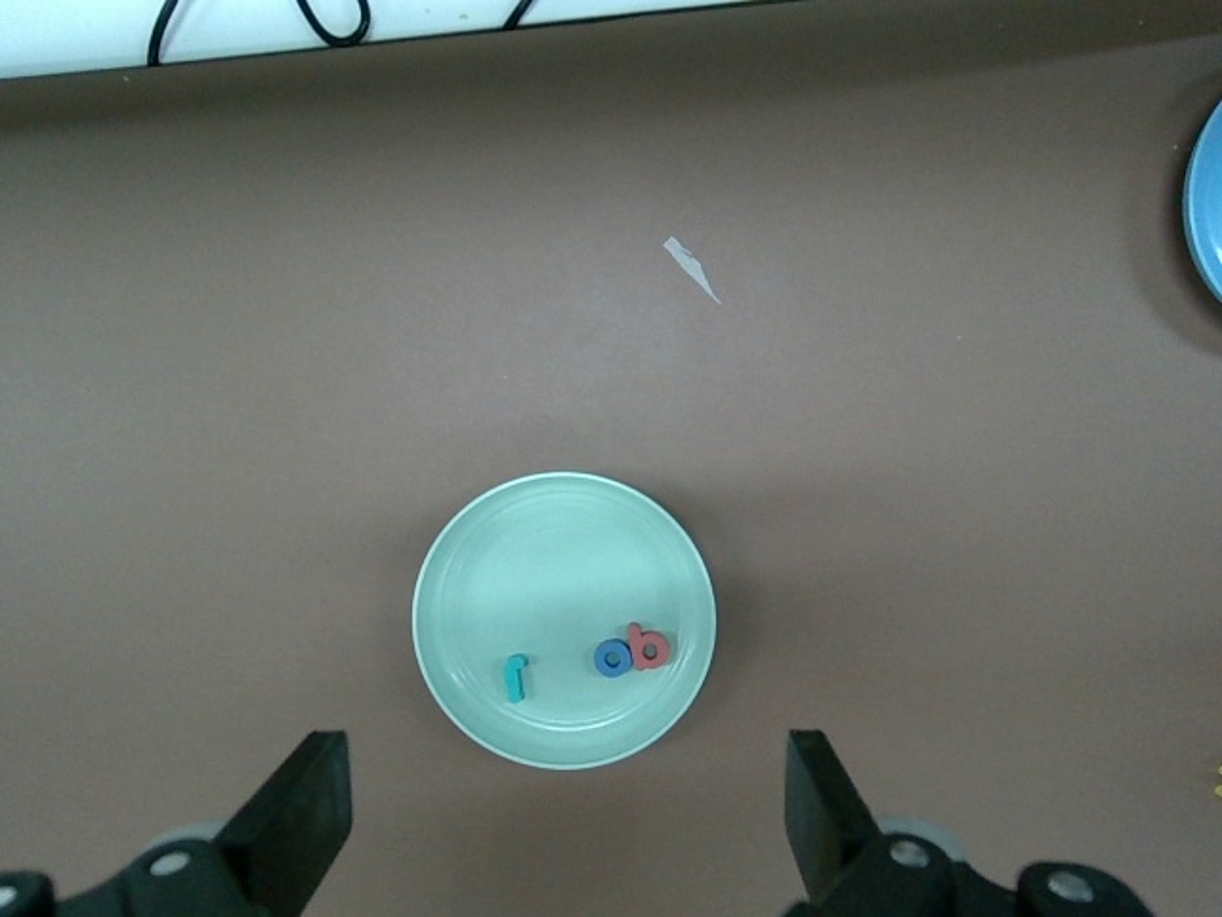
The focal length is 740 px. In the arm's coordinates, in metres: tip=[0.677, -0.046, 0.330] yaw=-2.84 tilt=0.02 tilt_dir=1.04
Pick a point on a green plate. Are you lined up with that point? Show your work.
Green plate: pixel (554, 547)
Where the gripper would land: (610, 509)
Gap right in the image ~ -0.038 m
Gap up in the image ~ -0.026 m
Image right, in the arm's axes = (cos(yaw), sin(yaw)) = (cos(-2.84), sin(-2.84)) = (-0.955, -0.297)
Image up, in the arm's axes = (-sin(yaw), cos(yaw)) = (0.297, -0.955)
Move = gap right * image right + gap up * image up = -0.038 * (-0.955, -0.297) + (-0.026) * (0.297, -0.955) = (0.029, 0.036) m
New position = tip + move = (0.677, -0.046) + (0.029, 0.036) = (0.706, -0.010) m
Length of the move = sqrt(0.029**2 + 0.036**2) = 0.046 m
Lined up (within 0.02 m)? 0.046 >= 0.02, so no
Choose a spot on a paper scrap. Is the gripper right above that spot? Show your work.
Paper scrap: pixel (692, 268)
Where the gripper would land: (610, 509)
Gap right in the image ~ 0.056 m
Gap up in the image ~ 0.157 m
Image right, in the arm's axes = (cos(yaw), sin(yaw)) = (cos(-2.84), sin(-2.84)) = (-0.955, -0.297)
Image up, in the arm's axes = (-sin(yaw), cos(yaw)) = (0.297, -0.955)
Move = gap right * image right + gap up * image up = 0.056 * (-0.955, -0.297) + 0.157 * (0.297, -0.955) = (-0.007, -0.167) m
New position = tip + move = (0.677, -0.046) + (-0.007, -0.167) = (0.670, -0.213) m
Length of the move = sqrt((-0.007)**2 + (-0.167)**2) = 0.167 m
Lined up (within 0.02 m)? 0.167 >= 0.02, so no
